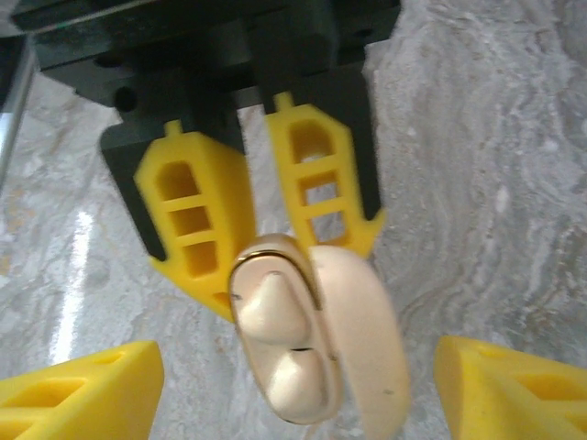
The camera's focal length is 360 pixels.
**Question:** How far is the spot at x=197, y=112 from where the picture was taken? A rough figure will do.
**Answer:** 9 centimetres

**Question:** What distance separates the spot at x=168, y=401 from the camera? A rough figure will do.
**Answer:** 24 centimetres

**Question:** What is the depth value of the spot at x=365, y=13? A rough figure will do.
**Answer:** 9 centimetres

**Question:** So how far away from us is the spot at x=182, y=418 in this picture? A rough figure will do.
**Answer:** 24 centimetres

